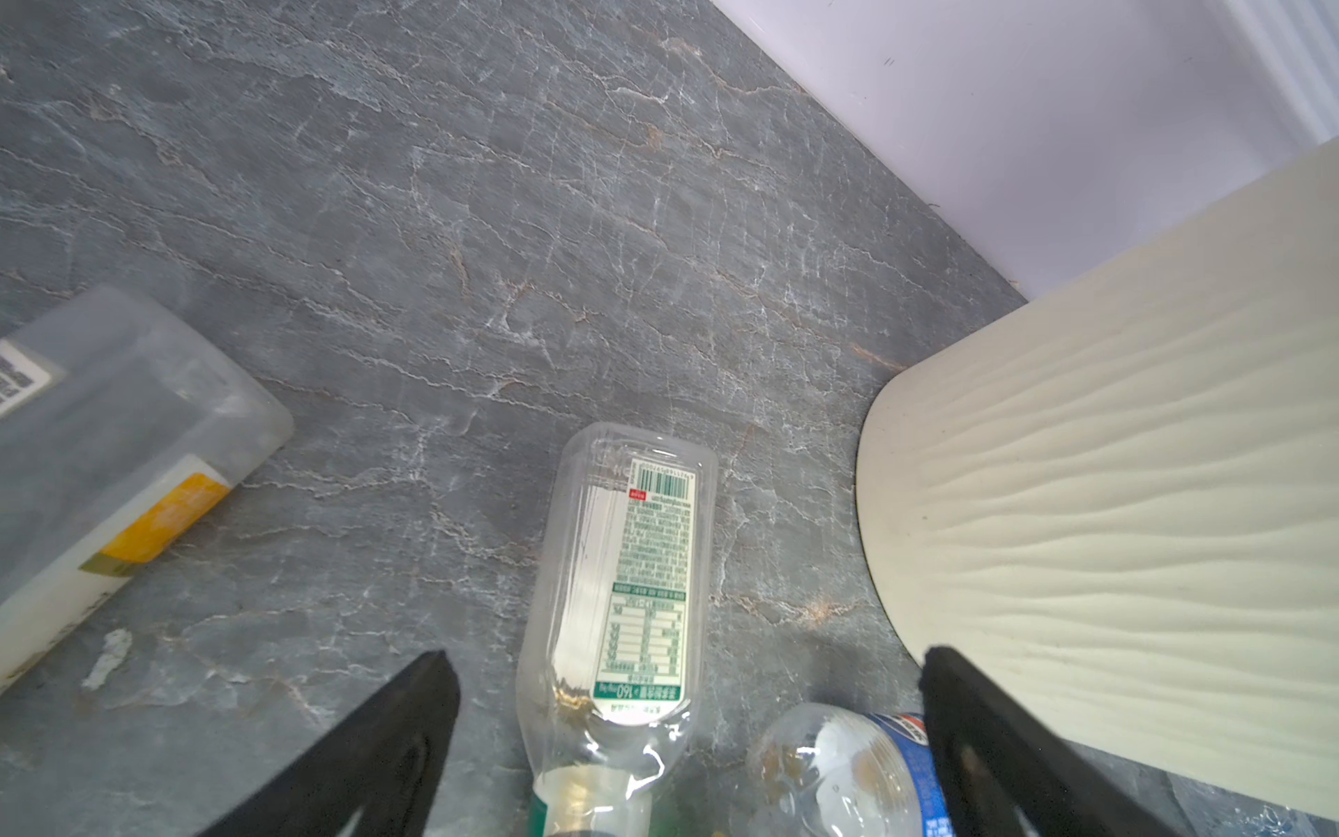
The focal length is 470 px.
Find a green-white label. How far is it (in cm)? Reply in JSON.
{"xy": [639, 675], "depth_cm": 15.0}
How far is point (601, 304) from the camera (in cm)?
24.8
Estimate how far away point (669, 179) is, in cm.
29.5
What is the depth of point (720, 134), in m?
0.328
